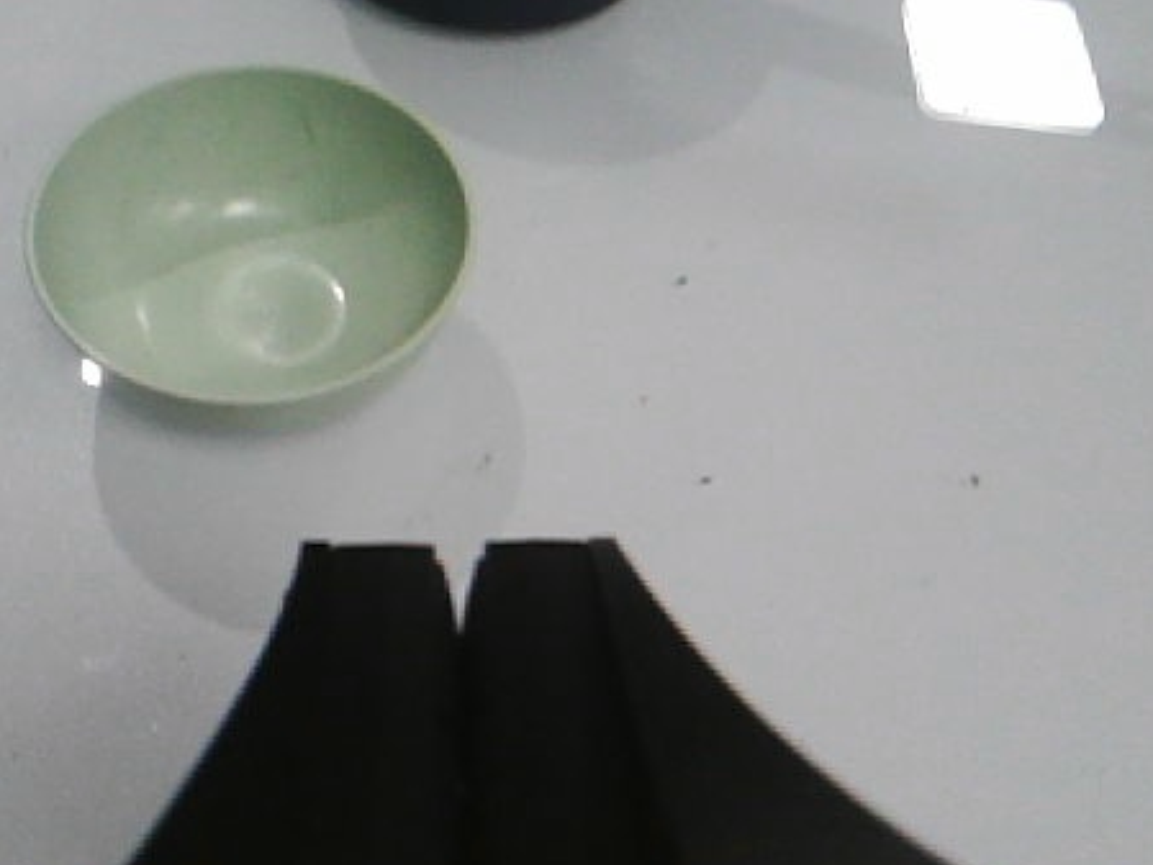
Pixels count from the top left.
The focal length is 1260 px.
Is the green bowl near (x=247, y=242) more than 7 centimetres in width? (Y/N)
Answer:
Y
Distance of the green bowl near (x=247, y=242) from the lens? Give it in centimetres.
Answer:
45.7 centimetres or so.
